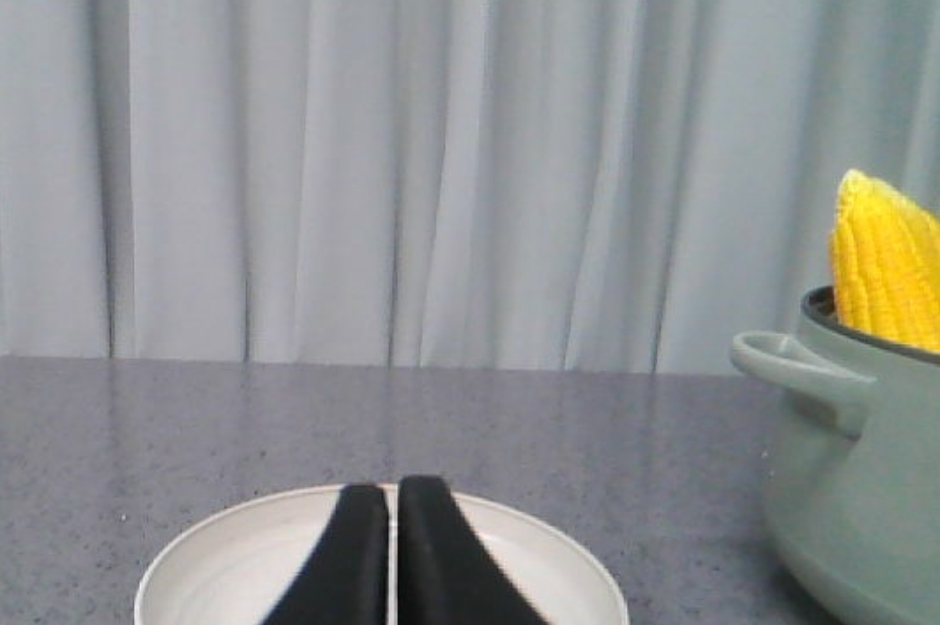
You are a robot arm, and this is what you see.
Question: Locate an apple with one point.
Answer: The camera can't see the apple from here.

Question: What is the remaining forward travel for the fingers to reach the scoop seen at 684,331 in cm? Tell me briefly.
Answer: I can't see the scoop here.

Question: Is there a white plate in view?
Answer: Yes.

